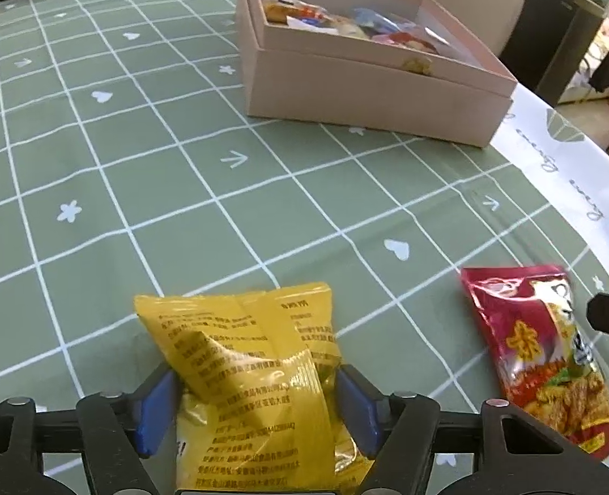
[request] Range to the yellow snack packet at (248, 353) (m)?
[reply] 0.133 metres
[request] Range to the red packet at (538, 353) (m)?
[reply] 0.188 metres
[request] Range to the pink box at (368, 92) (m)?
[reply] 0.274 metres
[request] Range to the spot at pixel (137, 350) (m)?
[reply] 0.163 metres
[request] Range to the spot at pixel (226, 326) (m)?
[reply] 0.140 metres
